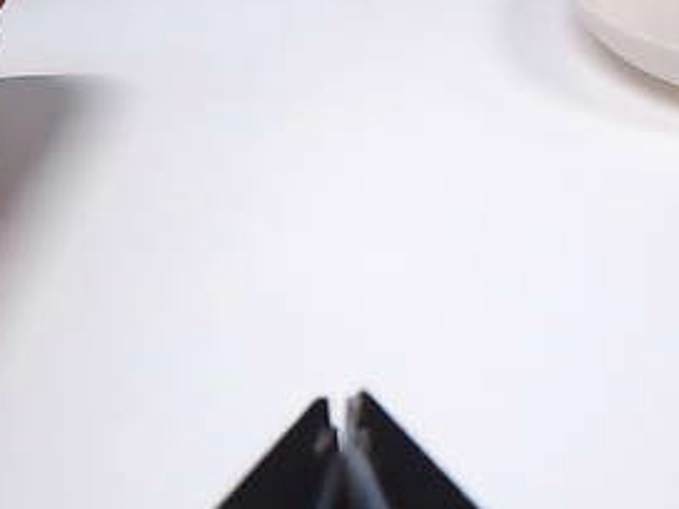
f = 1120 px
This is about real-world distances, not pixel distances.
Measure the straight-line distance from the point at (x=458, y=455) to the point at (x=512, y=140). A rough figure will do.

14cm

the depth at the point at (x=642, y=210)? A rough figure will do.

33cm

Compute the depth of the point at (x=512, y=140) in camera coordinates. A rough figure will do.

38cm

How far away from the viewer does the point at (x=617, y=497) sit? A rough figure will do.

25cm

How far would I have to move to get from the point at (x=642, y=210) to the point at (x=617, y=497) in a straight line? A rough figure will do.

11cm

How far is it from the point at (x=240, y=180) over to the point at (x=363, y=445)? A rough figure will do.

27cm

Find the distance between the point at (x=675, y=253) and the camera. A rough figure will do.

32cm

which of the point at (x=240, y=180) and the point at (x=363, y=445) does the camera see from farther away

the point at (x=240, y=180)

